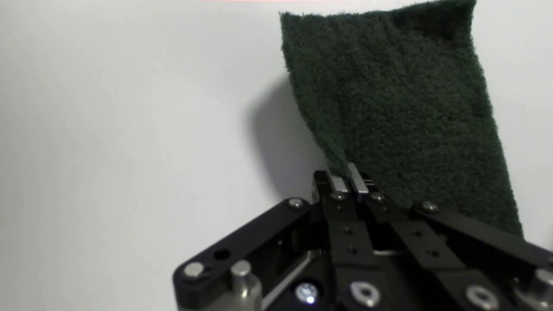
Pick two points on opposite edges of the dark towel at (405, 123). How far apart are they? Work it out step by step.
Real span ≈ 9.9 cm
Edges: (316, 142), (491, 106)
Span in the image = √((491 - 316)² + (142 - 106)²) = 179 px
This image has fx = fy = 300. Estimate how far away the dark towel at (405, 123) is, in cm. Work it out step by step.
Distance = focal length · real span / span in the image = 300 · 9.9 / 179 = 16.6 cm
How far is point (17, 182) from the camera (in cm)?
18.9
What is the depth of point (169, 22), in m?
0.185
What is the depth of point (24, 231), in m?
0.191
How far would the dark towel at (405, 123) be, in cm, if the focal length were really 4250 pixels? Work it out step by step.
Distance = focal length · real span / span in the image = 4250 · 9.9 / 179 = 235.1 cm
